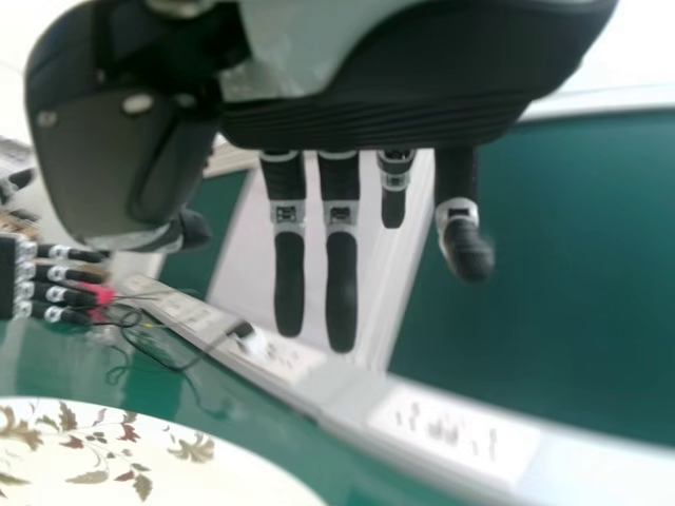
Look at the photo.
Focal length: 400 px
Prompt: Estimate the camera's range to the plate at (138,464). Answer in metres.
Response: 0.265

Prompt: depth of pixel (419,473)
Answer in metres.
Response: 0.415

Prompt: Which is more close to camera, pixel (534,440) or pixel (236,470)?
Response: pixel (236,470)

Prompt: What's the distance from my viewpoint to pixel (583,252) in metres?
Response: 0.474

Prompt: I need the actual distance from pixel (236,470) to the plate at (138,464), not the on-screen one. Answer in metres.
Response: 0.087

